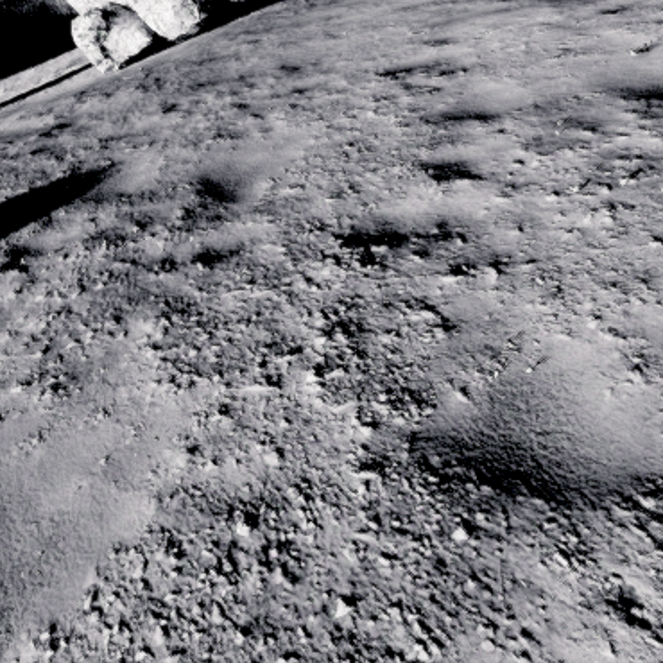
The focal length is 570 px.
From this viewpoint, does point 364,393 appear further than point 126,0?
No

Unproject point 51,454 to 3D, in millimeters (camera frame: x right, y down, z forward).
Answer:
(-1507, 661, 3460)

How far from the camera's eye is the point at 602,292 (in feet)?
9.60

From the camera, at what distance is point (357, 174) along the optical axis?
5104 mm

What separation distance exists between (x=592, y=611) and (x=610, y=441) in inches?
27.6

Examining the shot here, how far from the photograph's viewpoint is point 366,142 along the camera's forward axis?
18.5ft

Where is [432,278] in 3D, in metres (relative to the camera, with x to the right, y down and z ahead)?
(0.65, -0.34, 3.54)

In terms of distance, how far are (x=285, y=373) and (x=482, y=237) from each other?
5.16 ft

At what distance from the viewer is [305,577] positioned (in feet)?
7.67

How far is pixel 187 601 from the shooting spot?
245 cm

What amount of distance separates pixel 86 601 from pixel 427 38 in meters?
8.01

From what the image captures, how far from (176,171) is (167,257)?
2.06 meters

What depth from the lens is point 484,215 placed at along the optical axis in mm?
3899

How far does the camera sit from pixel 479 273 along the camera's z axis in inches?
135

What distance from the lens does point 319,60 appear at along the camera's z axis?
8932 mm

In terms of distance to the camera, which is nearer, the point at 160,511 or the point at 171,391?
the point at 160,511

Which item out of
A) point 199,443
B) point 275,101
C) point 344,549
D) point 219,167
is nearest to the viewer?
point 344,549

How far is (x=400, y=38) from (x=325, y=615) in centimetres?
848

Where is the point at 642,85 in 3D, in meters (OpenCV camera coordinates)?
(2.80, -2.23, 4.71)

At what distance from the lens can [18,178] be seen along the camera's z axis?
8.14m

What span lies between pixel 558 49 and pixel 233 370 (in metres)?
5.30

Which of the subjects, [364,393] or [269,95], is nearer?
[364,393]

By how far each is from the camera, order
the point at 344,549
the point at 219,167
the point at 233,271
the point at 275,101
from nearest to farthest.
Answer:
1. the point at 344,549
2. the point at 233,271
3. the point at 219,167
4. the point at 275,101
